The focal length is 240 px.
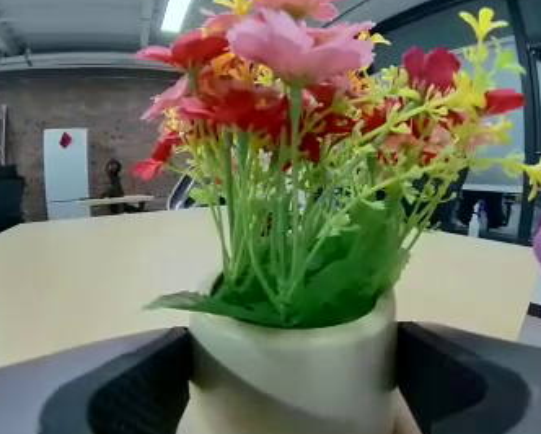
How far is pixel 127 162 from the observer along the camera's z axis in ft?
11.280

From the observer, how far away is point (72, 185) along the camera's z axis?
103.53 inches

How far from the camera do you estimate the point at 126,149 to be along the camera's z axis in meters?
3.400

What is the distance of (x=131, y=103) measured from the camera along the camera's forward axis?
3335mm

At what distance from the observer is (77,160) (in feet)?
8.610

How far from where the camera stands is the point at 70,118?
2.954m

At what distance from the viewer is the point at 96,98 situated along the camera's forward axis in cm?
309.1

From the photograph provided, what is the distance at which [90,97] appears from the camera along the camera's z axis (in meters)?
3.041
